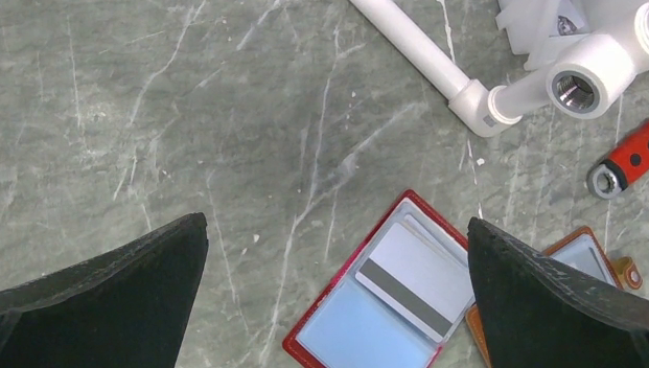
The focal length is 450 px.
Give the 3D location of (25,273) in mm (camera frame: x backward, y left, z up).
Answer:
(-320, 203, -61)

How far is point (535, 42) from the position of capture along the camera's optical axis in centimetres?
37.5

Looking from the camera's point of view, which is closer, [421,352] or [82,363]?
[82,363]

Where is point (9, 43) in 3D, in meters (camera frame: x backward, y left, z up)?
(-0.342, 0.231, 0.104)

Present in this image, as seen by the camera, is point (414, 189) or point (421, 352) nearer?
point (421, 352)

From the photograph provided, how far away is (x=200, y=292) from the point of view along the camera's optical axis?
0.34m

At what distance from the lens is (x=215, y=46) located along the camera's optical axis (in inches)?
14.54

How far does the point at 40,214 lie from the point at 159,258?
26.3 cm

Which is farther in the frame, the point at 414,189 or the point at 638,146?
the point at 638,146

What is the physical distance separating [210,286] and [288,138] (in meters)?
0.13

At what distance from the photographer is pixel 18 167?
0.33m

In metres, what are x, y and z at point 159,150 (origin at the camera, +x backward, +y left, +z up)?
(-0.348, 0.124, 0.026)

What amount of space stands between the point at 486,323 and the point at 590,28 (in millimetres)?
432

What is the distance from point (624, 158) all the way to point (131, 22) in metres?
0.45

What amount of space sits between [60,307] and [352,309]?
284 millimetres

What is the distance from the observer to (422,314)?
1.143 feet

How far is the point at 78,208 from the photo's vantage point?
33.2 cm

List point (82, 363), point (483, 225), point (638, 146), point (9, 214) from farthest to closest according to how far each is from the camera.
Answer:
point (638, 146) > point (9, 214) > point (483, 225) > point (82, 363)

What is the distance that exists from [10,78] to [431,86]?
0.33 m

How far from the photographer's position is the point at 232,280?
34.2 centimetres

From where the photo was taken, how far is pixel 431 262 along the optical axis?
35.4cm

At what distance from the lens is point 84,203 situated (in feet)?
1.09

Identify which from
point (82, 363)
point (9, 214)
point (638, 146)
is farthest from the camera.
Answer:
point (638, 146)
